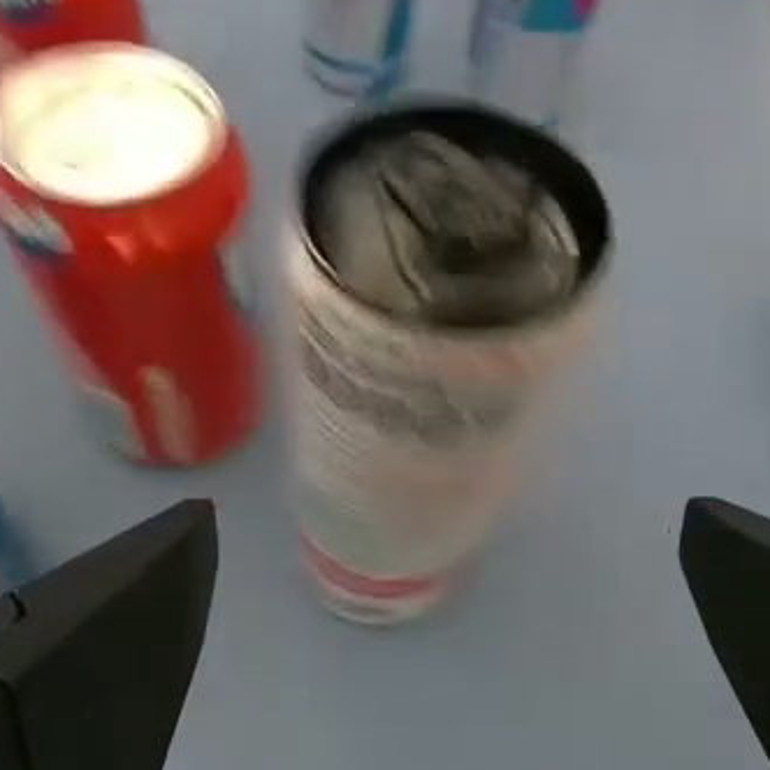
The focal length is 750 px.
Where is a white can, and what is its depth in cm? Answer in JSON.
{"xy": [416, 393], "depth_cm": 11.6}
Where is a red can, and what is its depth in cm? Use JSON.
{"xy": [119, 175], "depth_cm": 16.7}
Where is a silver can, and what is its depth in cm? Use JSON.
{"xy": [453, 219], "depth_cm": 12.6}
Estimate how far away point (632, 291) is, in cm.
32.9
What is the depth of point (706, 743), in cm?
23.5
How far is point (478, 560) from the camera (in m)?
0.260
